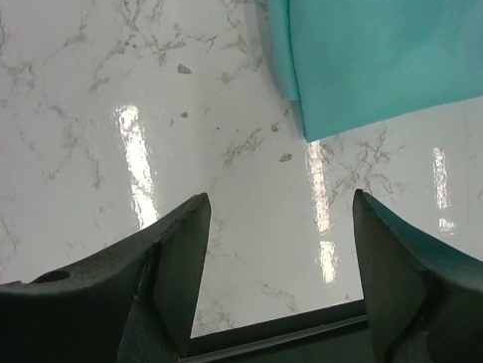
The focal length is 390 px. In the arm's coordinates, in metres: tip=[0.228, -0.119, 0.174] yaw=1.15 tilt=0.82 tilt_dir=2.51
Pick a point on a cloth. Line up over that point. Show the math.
Cloth: pixel (407, 13)
Going straight down, the gripper lands at: (237, 160)
Error right in the picture ≈ 0.133 m
Error up in the picture ≈ 0.115 m
Picture right, in the arm's axes = (cos(yaw), sin(yaw)) = (cos(1.15), sin(1.15)) = (0.408, 0.913)
Picture up, in the arm's axes = (-sin(yaw), cos(yaw)) = (-0.913, 0.408)
Move = error right × picture right + error up × picture up = 0.133 × (0.408, 0.913) + 0.115 × (-0.913, 0.408) = (-0.051, 0.168) m
Goal = tip + move = (0.228, -0.119) + (-0.051, 0.168) = (0.177, 0.049) m
Length of the move = √((-0.051)² + 0.168²) = 0.176 m
Lined up to begin with (within 0.02 m)? 0.176 ≥ 0.02, so no
